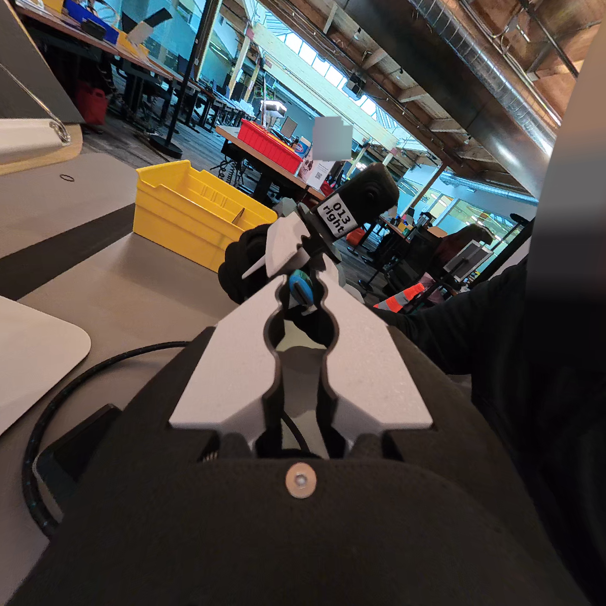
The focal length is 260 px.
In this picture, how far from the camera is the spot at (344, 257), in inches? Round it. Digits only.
162
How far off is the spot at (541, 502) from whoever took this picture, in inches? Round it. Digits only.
11
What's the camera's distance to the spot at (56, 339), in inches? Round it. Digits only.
9
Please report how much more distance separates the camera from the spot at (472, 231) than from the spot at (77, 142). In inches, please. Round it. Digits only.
84
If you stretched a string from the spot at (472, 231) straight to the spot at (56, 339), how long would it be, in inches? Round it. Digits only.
112
